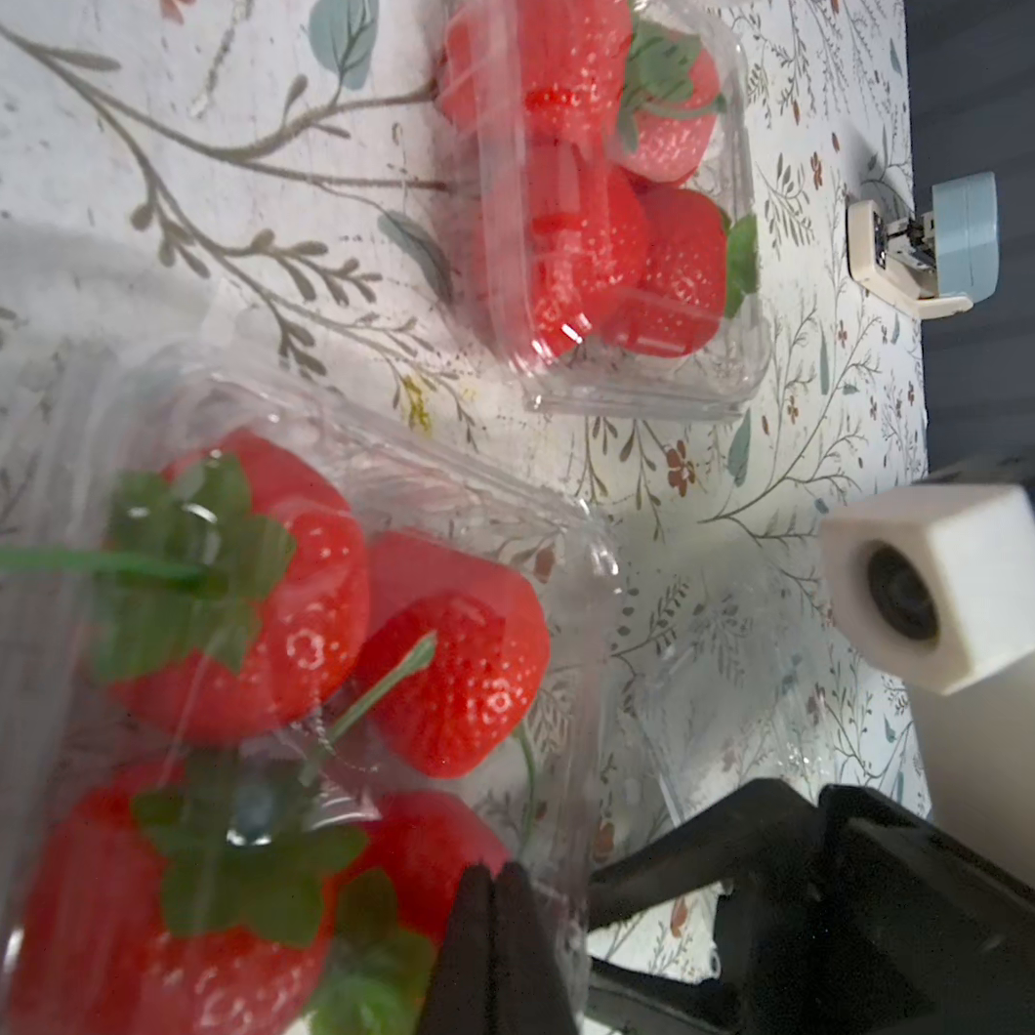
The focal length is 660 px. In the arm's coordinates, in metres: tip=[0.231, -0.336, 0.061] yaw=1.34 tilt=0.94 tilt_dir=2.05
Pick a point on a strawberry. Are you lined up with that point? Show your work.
Strawberry: pixel (558, 6)
Spot straight below the gripper: (318, 820)
Error right in the picture: about 0.024 m
Error up in the picture: about 0.147 m
Picture right, in the arm's axes = (cos(yaw), sin(yaw)) = (cos(1.34), sin(1.34)) = (0.229, 0.973)
Picture up, in the arm's axes = (-sin(yaw), cos(yaw)) = (-0.973, 0.229)
Move = error right * picture right + error up * picture up = 0.024 * (0.229, 0.973) + 0.147 * (-0.973, 0.229) = (-0.138, 0.057) m
Target = tip + move = (0.231, -0.336) + (-0.138, 0.057) = (0.093, -0.279) m
Length of the move = sqrt((-0.138)^2 + 0.057^2) = 0.149 m
Lined up (within 0.02 m)? 0.149 >= 0.02, so no
